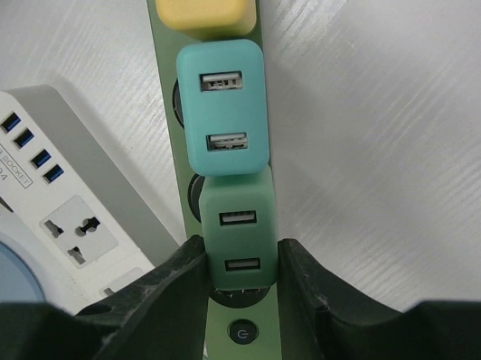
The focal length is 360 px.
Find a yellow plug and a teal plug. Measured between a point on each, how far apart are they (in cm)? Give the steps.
Yellow plug: pixel (205, 5), depth ~ 9.5 cm
Teal plug: pixel (221, 110), depth ~ 10.3 cm
Gap in the image plane ~ 2.7 cm
Depth gap = 10.3 - 9.5 = 0.8 cm
Distance = sqrt(gap in the image plane**2 + depth gap**2) = sqrt(2.7**2 + 0.8**2) = 2.8 cm
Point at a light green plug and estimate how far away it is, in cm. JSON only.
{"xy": [239, 226], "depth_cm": 11.6}
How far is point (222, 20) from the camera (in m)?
0.097
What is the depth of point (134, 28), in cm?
17.4
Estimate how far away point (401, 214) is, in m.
0.189
